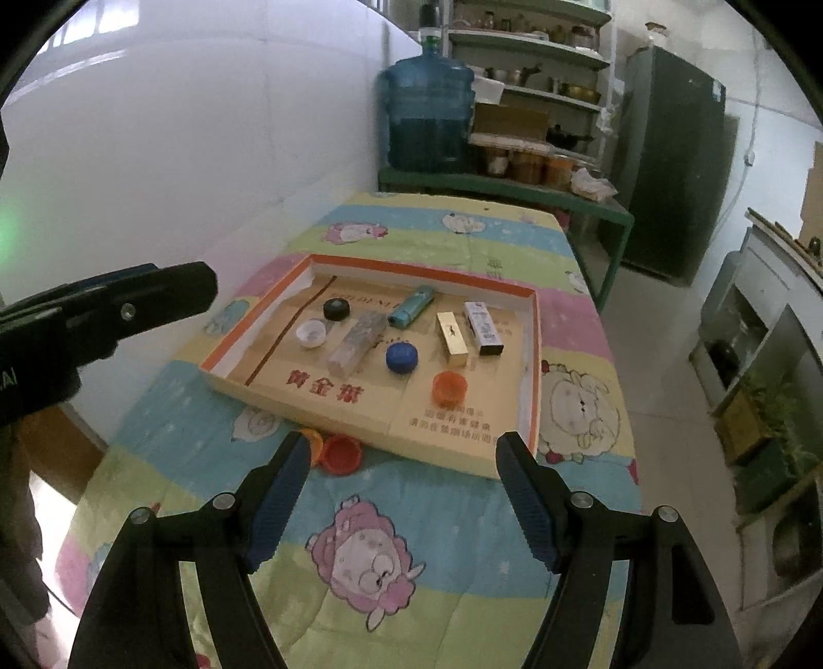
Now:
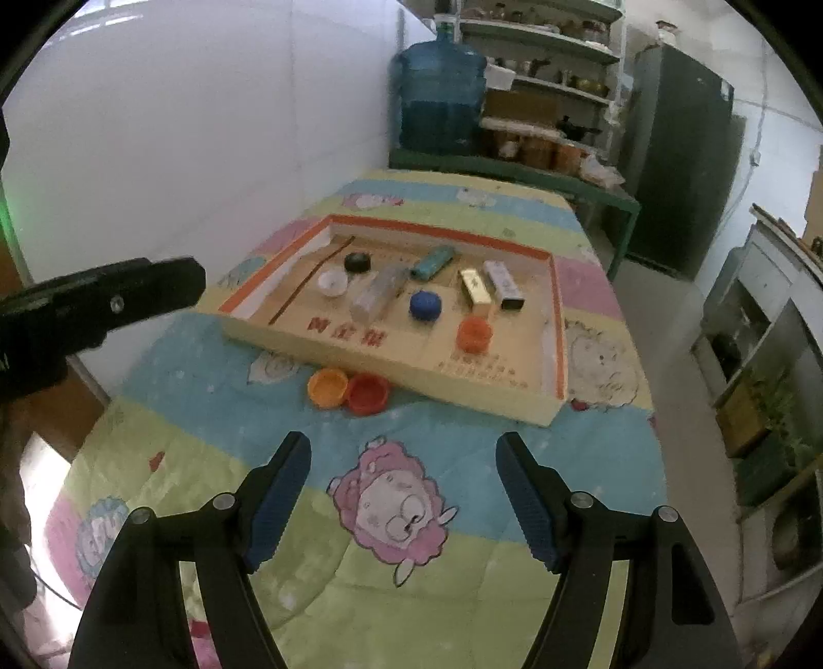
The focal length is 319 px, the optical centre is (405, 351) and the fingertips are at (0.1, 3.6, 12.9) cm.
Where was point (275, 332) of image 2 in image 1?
[255, 389]
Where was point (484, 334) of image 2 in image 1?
[459, 388]
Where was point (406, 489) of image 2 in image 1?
[377, 547]
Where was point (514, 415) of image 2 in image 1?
[485, 473]
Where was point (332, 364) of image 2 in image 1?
[308, 423]
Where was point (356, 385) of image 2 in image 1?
[331, 445]
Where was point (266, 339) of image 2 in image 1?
[247, 395]
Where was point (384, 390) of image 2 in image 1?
[358, 451]
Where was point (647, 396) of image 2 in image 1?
[629, 440]
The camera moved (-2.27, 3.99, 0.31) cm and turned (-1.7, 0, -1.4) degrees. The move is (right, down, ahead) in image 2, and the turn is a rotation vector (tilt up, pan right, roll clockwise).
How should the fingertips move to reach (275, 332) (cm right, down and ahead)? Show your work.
In image 1: (255, 389)
Lens distortion: too large to triangulate
Depth by eye ≈ 24.0 cm
Right of the camera ≈ -10.5 cm
Down from the camera ≈ -1.6 cm
Offset = (right, down, depth) - fingertips = (-10.5, -1.6, 24.0) - (0.1, 3.6, 12.9) = (-10.6, -5.2, 11.1) cm
Between the fingers? no
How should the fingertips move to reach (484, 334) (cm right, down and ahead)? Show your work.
In image 1: (459, 388)
Lens distortion: small
With the camera's turn undone = (459, 388) rotated by (1.7, 0, 1.4) degrees = (458, 380)
Parallax in y = 380 - 334 = 46 px
Pixels from centre = 380 - 351 = 29 px
Depth = (focal length * move down - pixels from centre * move ahead) / parallax = (319 * 3.99 - 29 * 0.31) / 46 = (1272.81 - 8.99) / 46 = 1263.82 / 46 = 27.5 cm
Right of the camera = (x - centre x) * depth / focal length = (484 - 405) * 27.5 / 319 = 6.8 cm
Down from the camera = (y - centre y) * depth / focal length = (334 - 351) * 27.5 / 319 = -1.5 cm
Offset = (right, down, depth) - fingertips = (6.8, -1.5, 27.5) - (0.1, 3.6, 12.9) = (6.7, -5.1, 14.6) cm
Between the fingers? no
